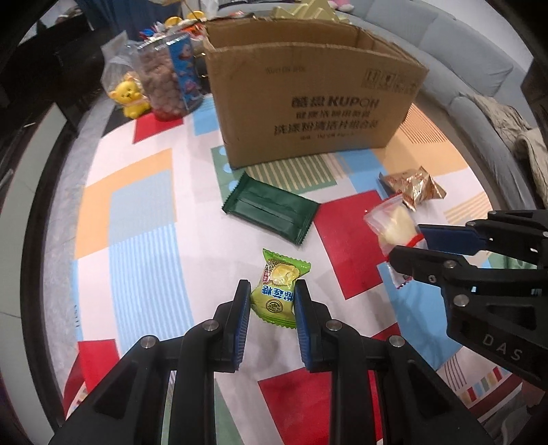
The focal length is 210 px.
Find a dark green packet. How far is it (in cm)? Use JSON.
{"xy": [274, 209], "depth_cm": 21.6}
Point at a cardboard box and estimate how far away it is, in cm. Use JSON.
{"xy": [295, 87], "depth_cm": 15.2}
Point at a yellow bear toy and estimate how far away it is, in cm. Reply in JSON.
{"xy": [128, 94], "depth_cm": 26.0}
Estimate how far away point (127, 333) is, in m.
0.170
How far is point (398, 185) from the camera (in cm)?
22.0
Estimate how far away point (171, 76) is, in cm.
22.0
